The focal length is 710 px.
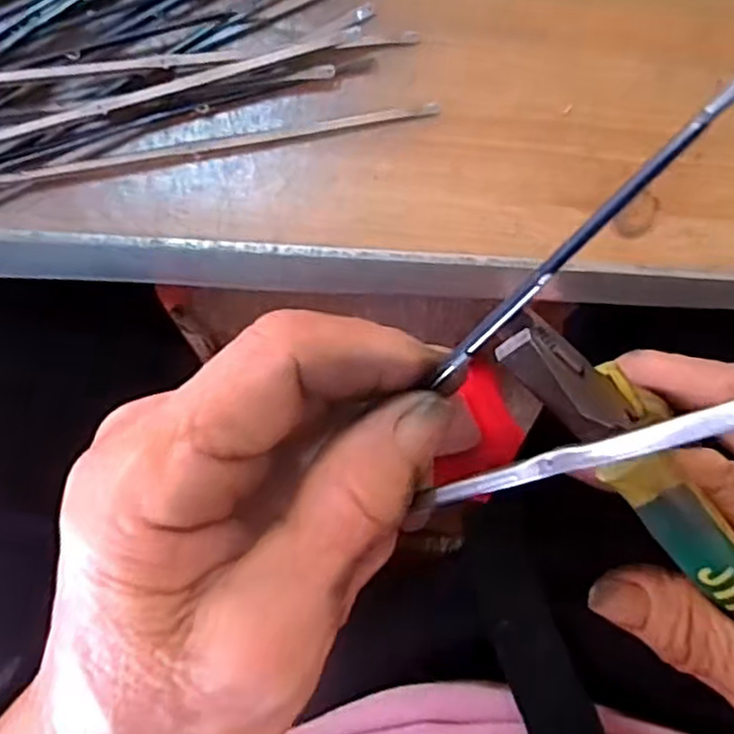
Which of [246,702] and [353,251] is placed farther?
[353,251]

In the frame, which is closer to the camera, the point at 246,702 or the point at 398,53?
the point at 246,702

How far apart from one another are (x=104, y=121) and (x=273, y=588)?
0.178 metres

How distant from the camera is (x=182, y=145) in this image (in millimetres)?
255

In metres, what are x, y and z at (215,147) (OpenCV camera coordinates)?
(-0.055, -0.082, 0.257)

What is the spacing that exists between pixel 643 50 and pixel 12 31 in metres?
0.233

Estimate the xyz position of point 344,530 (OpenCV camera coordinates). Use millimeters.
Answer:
(-3, 32, 157)

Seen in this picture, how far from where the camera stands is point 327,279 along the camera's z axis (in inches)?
10.62

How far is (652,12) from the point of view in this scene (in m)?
0.255

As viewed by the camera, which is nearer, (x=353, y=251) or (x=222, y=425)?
(x=222, y=425)

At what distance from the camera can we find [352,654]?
1.206 ft

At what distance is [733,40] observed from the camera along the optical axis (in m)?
0.256

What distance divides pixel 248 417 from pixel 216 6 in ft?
0.572

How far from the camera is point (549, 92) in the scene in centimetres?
25.9

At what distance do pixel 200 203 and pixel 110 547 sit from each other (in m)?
0.147

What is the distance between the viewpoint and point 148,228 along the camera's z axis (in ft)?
0.861

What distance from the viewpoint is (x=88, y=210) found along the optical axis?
0.853 ft

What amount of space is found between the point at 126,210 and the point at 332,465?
0.149 m

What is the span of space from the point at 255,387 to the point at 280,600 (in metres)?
0.042

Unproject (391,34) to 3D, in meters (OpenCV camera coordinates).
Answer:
(0.009, -0.126, 0.250)

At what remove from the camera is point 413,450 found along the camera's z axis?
164 millimetres
